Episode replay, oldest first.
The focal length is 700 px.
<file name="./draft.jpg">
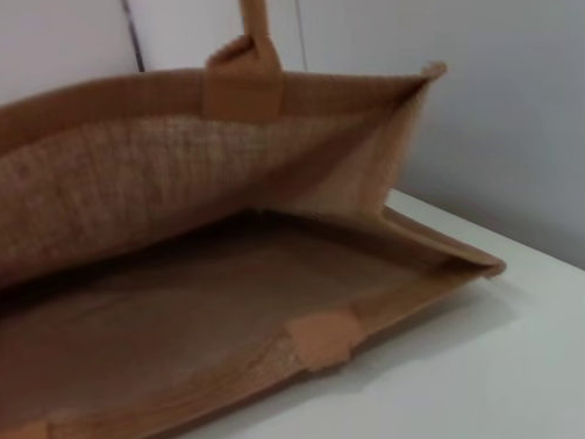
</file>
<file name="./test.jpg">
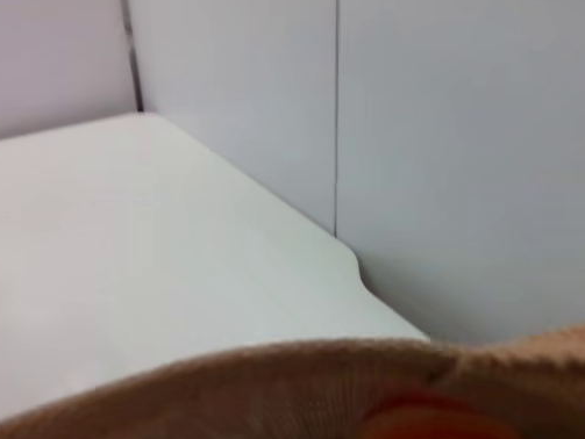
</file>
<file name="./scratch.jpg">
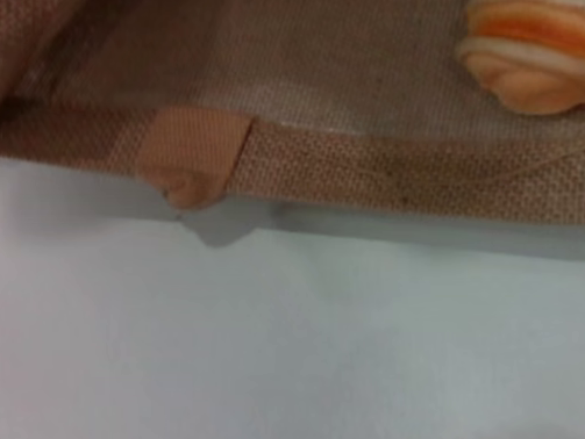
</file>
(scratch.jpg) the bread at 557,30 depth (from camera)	23.3 cm
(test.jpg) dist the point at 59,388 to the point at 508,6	32.9 cm
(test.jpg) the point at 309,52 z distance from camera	51.7 cm
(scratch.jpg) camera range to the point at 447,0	29.1 cm
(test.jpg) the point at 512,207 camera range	38.8 cm
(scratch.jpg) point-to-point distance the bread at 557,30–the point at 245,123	12.2 cm
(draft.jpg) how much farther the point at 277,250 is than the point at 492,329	9.3 cm
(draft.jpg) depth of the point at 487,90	46.8 cm
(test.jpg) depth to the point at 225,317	48.0 cm
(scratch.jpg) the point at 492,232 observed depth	25.1 cm
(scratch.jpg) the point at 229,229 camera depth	28.6 cm
